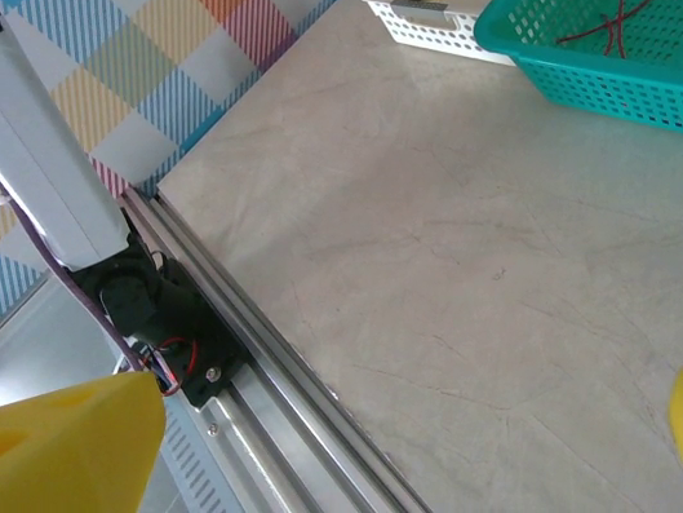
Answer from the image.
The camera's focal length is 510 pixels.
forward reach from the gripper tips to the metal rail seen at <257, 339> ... 31.5 centimeters
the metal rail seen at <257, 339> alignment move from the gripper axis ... 14.7 centimeters left, then 26.2 centimeters down
